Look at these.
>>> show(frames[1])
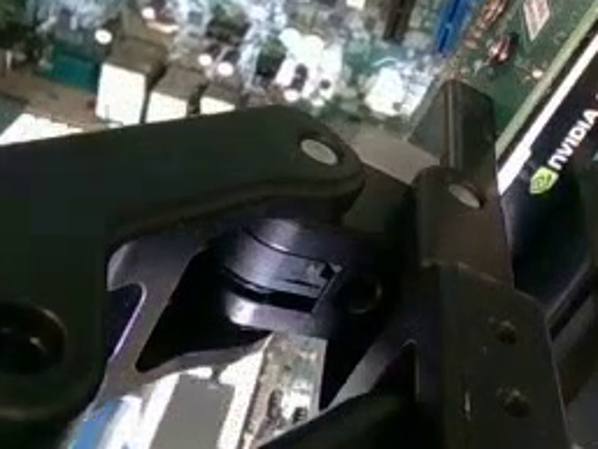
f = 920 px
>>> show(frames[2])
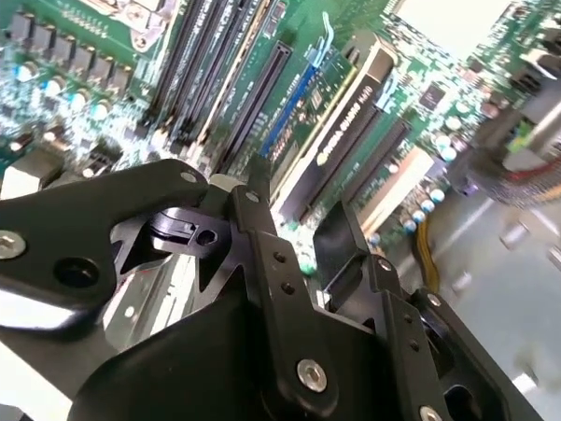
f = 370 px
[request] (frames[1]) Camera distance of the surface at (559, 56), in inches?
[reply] 5.0
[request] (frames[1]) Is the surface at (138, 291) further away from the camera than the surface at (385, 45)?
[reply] no
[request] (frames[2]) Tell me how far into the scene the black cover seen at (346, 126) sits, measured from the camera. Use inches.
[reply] 5.9
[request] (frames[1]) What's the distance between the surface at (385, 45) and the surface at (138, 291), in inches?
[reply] 11.8
